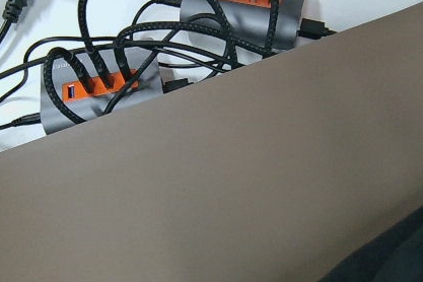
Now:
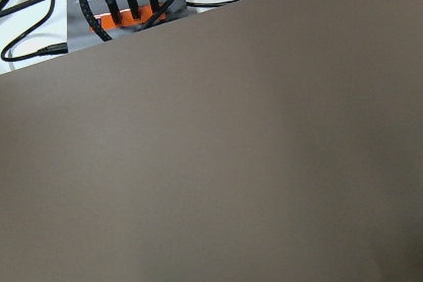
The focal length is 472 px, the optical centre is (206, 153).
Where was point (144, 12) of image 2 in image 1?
[116, 81]
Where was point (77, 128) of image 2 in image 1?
[44, 218]
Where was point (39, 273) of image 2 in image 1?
out of view
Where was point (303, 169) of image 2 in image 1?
[267, 263]
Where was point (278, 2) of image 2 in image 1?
[244, 80]
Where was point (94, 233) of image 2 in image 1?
out of view
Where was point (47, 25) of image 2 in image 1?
[23, 90]
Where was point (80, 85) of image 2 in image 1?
[47, 172]
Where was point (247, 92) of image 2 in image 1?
[212, 179]
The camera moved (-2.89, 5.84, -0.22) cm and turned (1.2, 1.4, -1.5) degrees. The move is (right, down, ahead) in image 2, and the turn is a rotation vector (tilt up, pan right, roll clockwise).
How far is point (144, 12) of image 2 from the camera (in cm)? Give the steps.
Same point in image 1: (116, 81)
Lens distortion: small
With the camera's turn undone = (116, 81) rotated by (-1.2, -1.4, 1.5) degrees = (106, 88)
Parallax in y = 88 - 12 = 76 px
Pixels from centre = 88 - 153 = -65 px
Depth = (focal length * move down - pixels from centre * move ahead) / parallax = (472 * 5.84 - (-65) * (-0.22)) / 76 = (2756.48 - 14.3) / 76 = 2742.18 / 76 = 36.1 cm
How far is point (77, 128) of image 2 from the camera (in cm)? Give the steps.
Same point in image 1: (44, 218)
Lens distortion: small
With the camera's turn undone = (44, 218) rotated by (-1.2, -1.4, 1.5) degrees = (29, 224)
Parallax in y = 224 - 128 = 96 px
Pixels from centre = 224 - 153 = 71 px
Depth = (focal length * move down - pixels from centre * move ahead) / parallax = (472 * 5.84 - 71 * (-0.22)) / 96 = (2756.48 - (-15.62)) / 96 = 2772.1 / 96 = 28.9 cm
